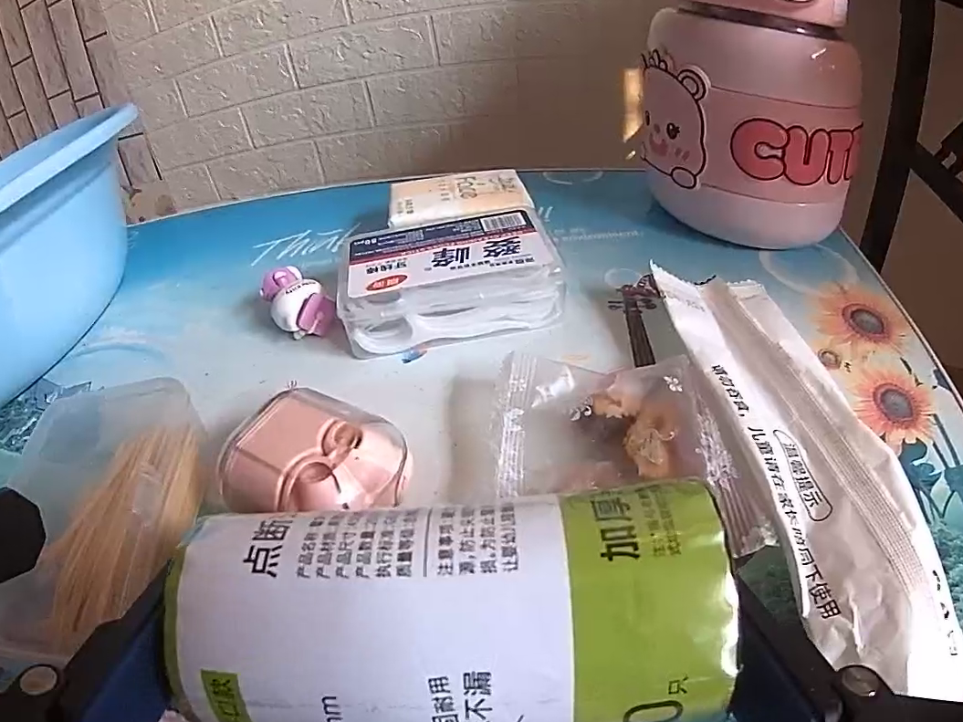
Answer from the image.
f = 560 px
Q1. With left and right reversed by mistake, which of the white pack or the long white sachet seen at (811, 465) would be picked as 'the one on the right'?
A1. the white pack

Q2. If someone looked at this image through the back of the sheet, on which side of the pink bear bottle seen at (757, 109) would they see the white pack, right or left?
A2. right

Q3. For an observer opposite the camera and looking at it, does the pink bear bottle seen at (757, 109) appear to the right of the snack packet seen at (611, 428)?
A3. no

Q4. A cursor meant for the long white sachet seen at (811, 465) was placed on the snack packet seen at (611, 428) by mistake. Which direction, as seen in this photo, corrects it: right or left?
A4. right

